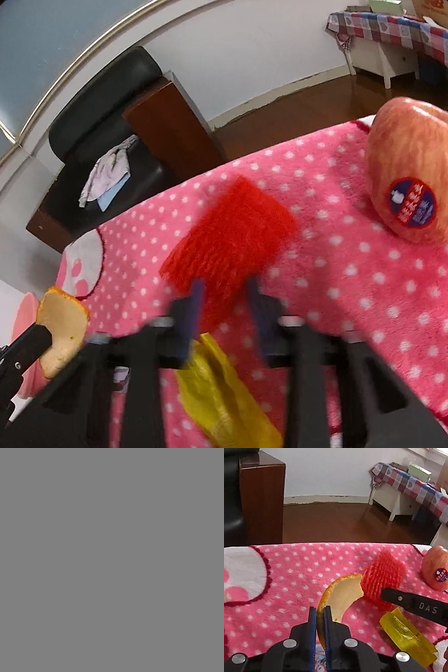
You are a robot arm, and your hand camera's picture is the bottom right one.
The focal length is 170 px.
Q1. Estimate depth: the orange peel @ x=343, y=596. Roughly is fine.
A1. That's 0.14 m.

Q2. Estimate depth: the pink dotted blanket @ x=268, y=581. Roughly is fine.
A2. That's 0.21 m.

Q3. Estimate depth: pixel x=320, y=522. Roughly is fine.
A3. That's 1.33 m.

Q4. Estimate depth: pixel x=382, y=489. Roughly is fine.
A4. That's 1.65 m.

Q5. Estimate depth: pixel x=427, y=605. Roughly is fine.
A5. That's 0.13 m.

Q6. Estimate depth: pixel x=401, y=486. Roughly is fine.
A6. That's 1.38 m.

